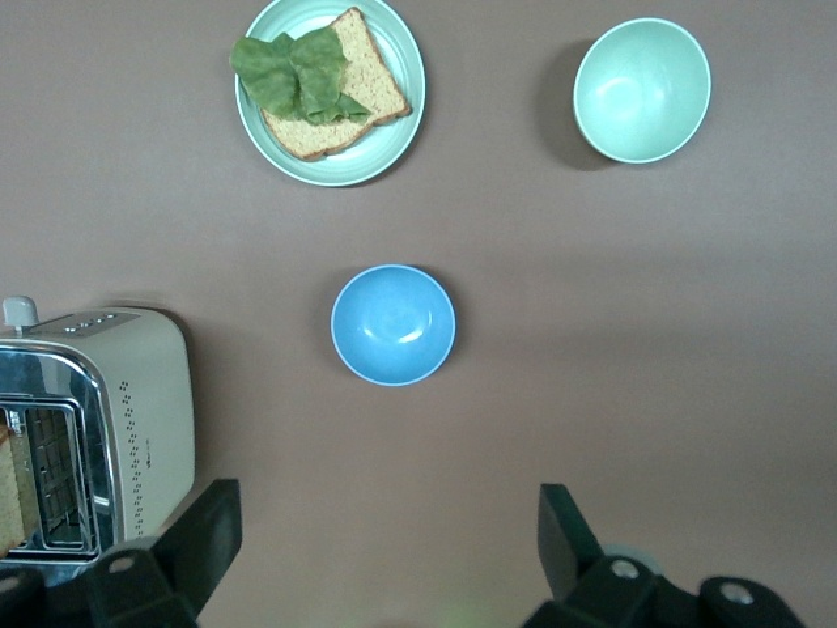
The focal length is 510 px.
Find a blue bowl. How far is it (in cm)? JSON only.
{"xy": [394, 319], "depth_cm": 59.4}
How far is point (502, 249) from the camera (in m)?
0.585
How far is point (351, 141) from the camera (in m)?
0.543
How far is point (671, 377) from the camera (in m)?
0.613
